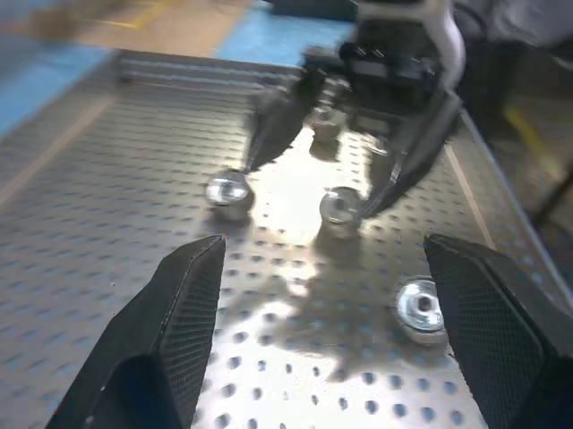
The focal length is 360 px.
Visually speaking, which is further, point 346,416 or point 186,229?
point 186,229

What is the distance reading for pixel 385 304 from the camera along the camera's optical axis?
229 millimetres

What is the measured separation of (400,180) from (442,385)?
0.403 ft

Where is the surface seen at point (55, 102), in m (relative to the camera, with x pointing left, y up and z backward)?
(0.242, 0.121, -0.362)

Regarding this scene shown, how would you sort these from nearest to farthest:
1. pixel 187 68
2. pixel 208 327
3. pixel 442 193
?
pixel 208 327
pixel 442 193
pixel 187 68

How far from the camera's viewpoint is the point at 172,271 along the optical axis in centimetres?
7.6

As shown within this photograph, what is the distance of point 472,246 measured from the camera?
0.087m

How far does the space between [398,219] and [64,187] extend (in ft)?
0.955

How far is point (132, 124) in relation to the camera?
0.385 metres

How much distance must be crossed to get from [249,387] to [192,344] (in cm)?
13.4

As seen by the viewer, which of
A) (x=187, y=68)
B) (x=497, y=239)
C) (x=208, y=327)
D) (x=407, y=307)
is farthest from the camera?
(x=187, y=68)

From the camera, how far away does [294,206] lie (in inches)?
11.70

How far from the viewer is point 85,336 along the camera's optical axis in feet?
0.682

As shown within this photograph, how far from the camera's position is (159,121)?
393 millimetres

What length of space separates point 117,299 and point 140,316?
18.5cm

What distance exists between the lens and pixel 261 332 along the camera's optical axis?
0.697 ft

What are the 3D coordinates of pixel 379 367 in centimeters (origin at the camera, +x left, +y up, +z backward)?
(-5.2, -8.6, -19.9)

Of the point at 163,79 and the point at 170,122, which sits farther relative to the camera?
the point at 163,79

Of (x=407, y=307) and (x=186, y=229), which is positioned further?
(x=186, y=229)

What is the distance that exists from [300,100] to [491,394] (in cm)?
16.2

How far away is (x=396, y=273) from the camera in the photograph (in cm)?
24.8

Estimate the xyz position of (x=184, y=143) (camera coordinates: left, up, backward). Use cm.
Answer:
(10.5, 7.6, -36.1)

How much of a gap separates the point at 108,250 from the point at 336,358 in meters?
0.178
